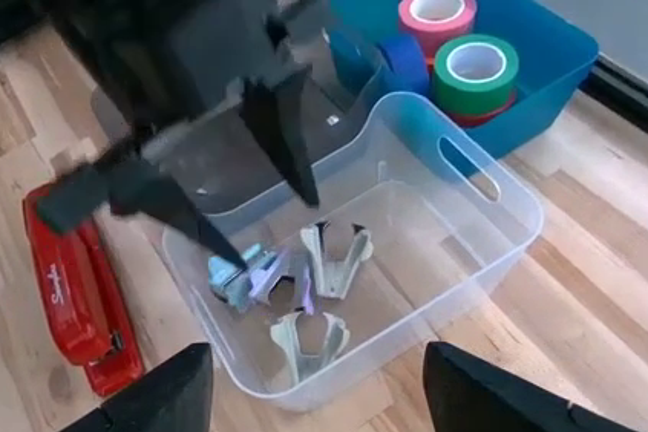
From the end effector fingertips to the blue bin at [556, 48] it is 37cm.
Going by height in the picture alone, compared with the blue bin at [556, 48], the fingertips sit lower.
